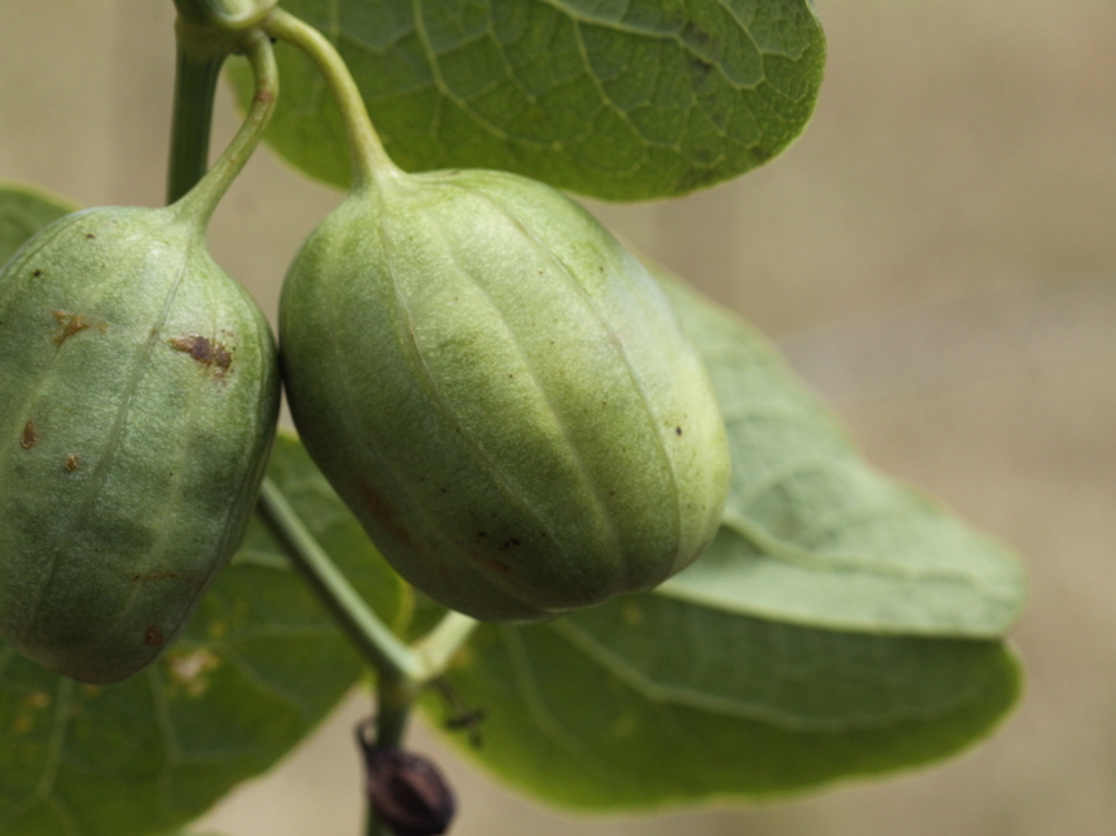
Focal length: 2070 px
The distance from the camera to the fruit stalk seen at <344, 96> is fourteen centimetres.
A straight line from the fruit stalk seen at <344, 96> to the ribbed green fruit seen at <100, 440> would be three centimetres long.
